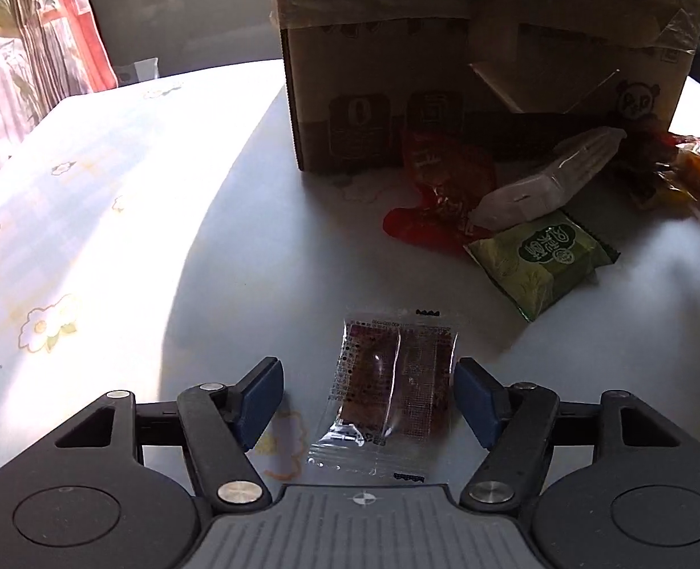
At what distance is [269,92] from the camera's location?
35.5cm

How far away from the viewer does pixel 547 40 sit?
0.19 metres

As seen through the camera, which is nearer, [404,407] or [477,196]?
[404,407]

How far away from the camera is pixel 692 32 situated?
0.19m

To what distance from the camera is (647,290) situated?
0.19 m

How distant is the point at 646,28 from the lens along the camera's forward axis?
0.538 ft

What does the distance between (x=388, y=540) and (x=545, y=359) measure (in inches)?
5.57

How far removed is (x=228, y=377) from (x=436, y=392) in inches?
3.34

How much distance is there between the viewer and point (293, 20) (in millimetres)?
183

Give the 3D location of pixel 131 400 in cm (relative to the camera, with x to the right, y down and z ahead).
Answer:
(-5.1, 2.8, 8.9)

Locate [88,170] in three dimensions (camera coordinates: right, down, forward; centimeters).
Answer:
(-21.2, -8.9, 29.0)

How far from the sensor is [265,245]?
222 mm

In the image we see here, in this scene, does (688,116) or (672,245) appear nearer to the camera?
(672,245)

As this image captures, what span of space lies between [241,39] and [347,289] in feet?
4.50

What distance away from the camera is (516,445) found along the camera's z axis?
0.243 feet

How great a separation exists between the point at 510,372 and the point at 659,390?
0.07 meters

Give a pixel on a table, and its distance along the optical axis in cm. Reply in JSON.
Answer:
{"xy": [89, 233], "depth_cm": 23.8}

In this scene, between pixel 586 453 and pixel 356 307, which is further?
pixel 356 307
